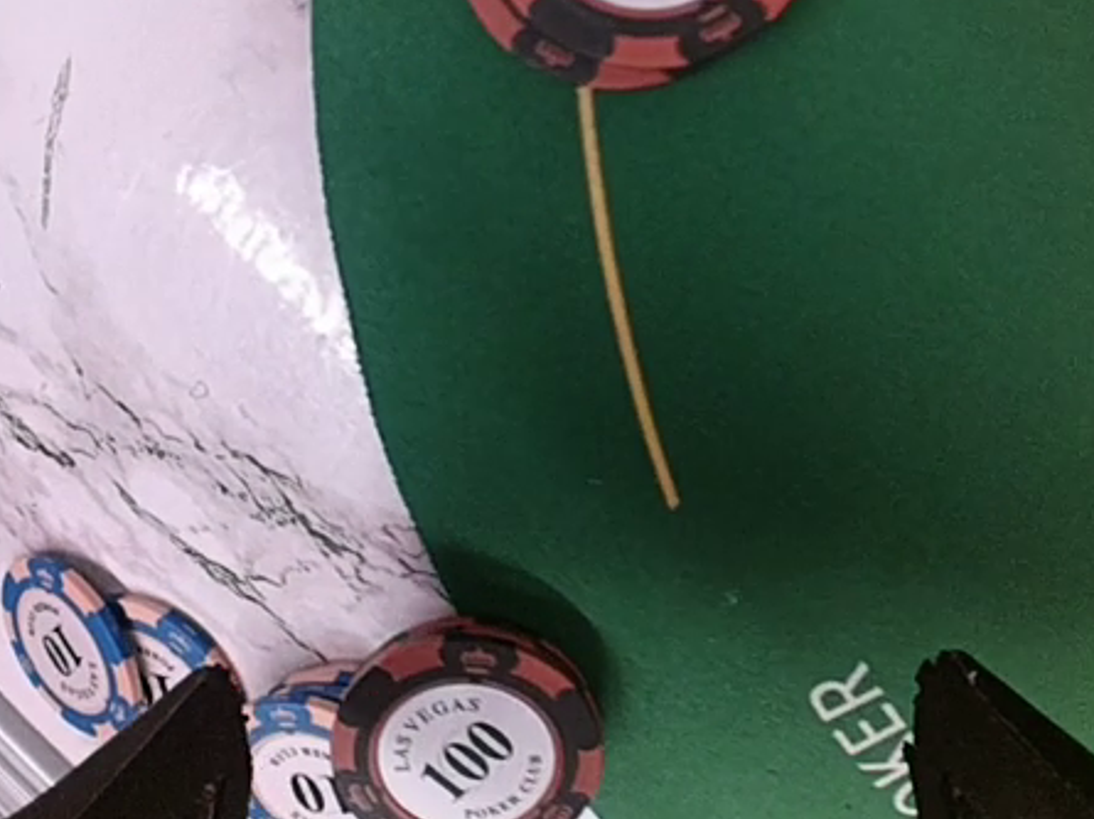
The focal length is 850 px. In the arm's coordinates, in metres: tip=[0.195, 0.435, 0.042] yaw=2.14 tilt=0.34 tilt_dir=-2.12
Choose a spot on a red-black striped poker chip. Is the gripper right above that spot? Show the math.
Red-black striped poker chip: pixel (465, 739)
Spot straight below the gripper: (608, 617)
Offset right in the picture ≈ -0.019 m
Offset up in the picture ≈ -0.015 m
Picture right, in the arm's axes = (cos(yaw), sin(yaw)) = (cos(2.14), sin(2.14)) = (-0.539, 0.842)
Picture up, in the arm's axes = (-sin(yaw), cos(yaw)) = (-0.842, -0.539)
Move = offset right × picture right + offset up × picture up = -0.019 × (-0.539, 0.842) + (-0.015) × (-0.842, -0.539) = (0.023, -0.008) m
Goal = tip + move = (0.195, 0.435) + (0.023, -0.008) = (0.218, 0.427) m
Distance to move = √(0.023² + (-0.008)²) = 0.024 m
Lined up (within 0.02 m)? 0.024 ≥ 0.02, so no
